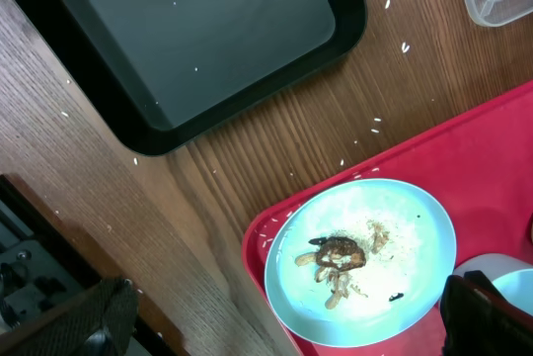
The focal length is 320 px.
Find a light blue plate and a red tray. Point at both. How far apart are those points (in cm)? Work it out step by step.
Light blue plate: at (338, 327), depth ≈ 33.2 cm
Red tray: at (493, 159), depth ≈ 30.3 cm
Offset across the image ≈ 22.4 cm
Depth offset = 33.2 − 30.3 = 2.9 cm
Distance = √(offset across the image² + depth offset²) = √(22.4² + 2.9²) = 22.6 cm
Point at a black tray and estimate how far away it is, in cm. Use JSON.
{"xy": [153, 127], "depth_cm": 25.2}
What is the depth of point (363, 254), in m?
0.290
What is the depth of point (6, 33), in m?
0.223
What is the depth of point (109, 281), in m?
0.085
